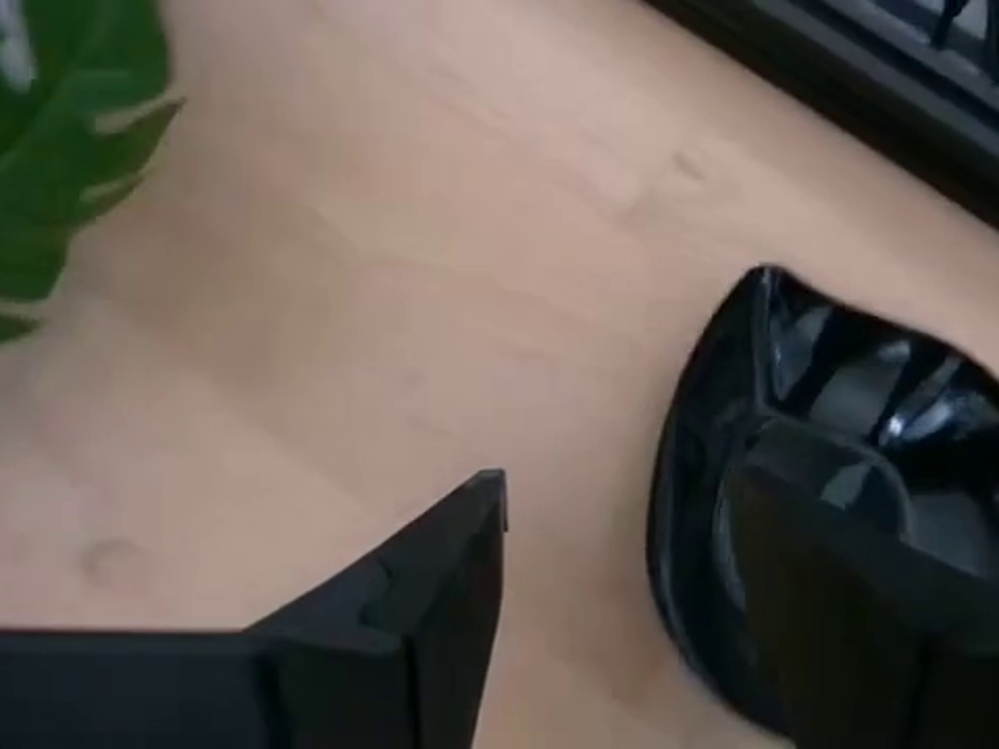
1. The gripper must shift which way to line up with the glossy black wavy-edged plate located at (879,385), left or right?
right
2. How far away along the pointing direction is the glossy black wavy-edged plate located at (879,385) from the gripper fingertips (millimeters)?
36 millimeters
